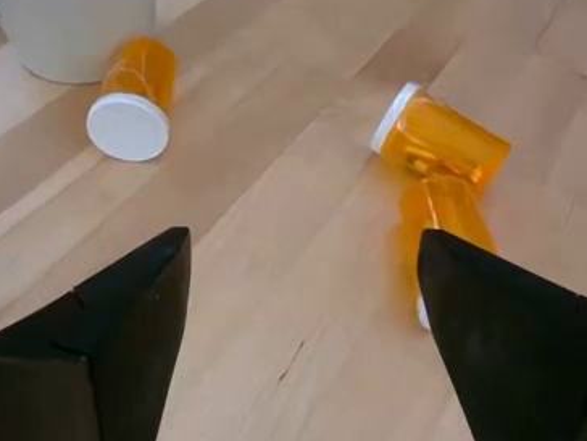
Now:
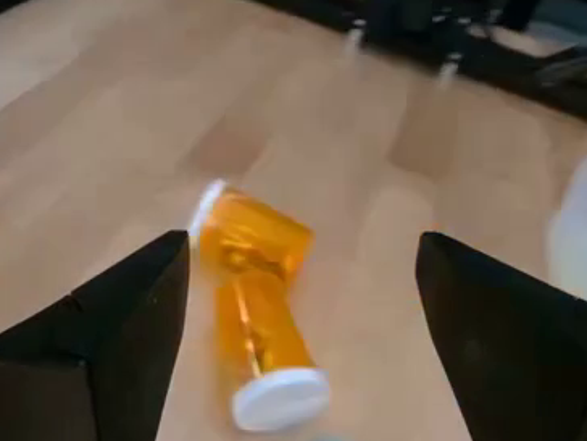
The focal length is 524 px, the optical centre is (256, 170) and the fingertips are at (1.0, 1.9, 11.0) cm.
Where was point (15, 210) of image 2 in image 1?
[210, 99]
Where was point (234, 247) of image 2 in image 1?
[417, 155]
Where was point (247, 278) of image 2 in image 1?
[435, 183]
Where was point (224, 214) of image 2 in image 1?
[412, 119]
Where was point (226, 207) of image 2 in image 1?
[415, 112]
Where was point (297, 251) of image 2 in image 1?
[489, 163]
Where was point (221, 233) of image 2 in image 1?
[406, 139]
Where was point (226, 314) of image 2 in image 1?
[414, 213]
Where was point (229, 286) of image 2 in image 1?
[417, 188]
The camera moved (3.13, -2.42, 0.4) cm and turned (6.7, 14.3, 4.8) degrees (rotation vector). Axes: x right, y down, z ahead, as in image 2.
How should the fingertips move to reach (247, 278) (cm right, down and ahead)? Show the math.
Match in image 1: (435, 183)
Lens distortion: small
Corrected for the turn = (435, 183) rotated by (-6.7, -14.3, -4.8) degrees = (302, 234)
Shift in x = 302 - 247 = 55 px
Pixels from centre = 302 - 256 = 46 px
Depth = (focal length * move right - pixels from centre * move ahead) / shift = (524 * 3.13 - 46 * 0.4) / 55 = (1640.12 - 18.4) / 55 = 1621.72 / 55 = 29.5 cm
Right of the camera = (x - centre x) * depth / focal length = (247 - 256) * 29.5 / 524 = -0.5 cm
Down from the camera = (y - centre y) * depth / focal length = (278 - 170) * 29.5 / 524 = 6.1 cm
Offset = (right, down, depth) - fingertips = (-0.5, 6.1, 29.5) - (1.0, 1.9, 11.0) = (-1.5, 4.2, 18.5) cm
Between the fingers? no
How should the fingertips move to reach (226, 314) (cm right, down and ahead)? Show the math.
Match in image 1: (414, 213)
Lens distortion: small
Corrected for the turn = (414, 213) rotated by (-6.7, -14.3, -4.8) degrees = (285, 265)
Shift in x = 285 - 226 = 59 px
Pixels from centre = 285 - 256 = 29 px
Depth = (focal length * move right - pixels from centre * move ahead) / shift = (524 * 3.13 - 29 * 0.4) / 59 = (1640.12 - 11.6) / 59 = 1628.52 / 59 = 27.6 cm
Right of the camera = (x - centre x) * depth / focal length = (226 - 256) * 27.6 / 524 = -1.6 cm
Down from the camera = (y - centre y) * depth / focal length = (314 - 170) * 27.6 / 524 = 7.6 cm
Offset = (right, down, depth) - fingertips = (-1.6, 7.6, 27.6) - (1.0, 1.9, 11.0) = (-2.6, 5.7, 16.6) cm
Between the fingers? no
